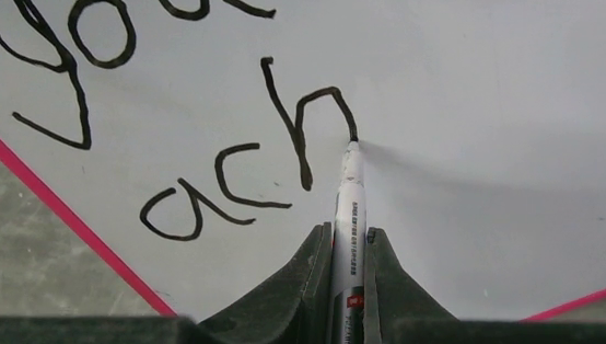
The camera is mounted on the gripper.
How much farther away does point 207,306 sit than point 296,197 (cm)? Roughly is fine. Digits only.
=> 3
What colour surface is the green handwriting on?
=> The handwriting is black rather than green, and it's on a white surface.
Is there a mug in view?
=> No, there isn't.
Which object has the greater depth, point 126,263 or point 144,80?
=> point 126,263
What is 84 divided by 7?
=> 12
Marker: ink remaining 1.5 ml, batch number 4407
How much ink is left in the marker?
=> The marker has 1.5 ml of ink left.
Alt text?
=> A gripper holds a marker against a white board with handwritten letters on it.
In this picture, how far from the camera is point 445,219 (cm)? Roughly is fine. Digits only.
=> 21
